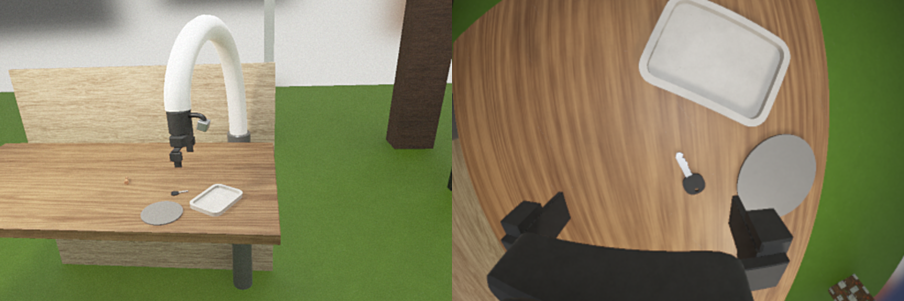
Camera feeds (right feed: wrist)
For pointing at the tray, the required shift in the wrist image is up.
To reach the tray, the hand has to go right.
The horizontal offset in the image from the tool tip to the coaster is 12.6 centimetres right.
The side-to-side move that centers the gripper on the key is 3.2 centimetres right.
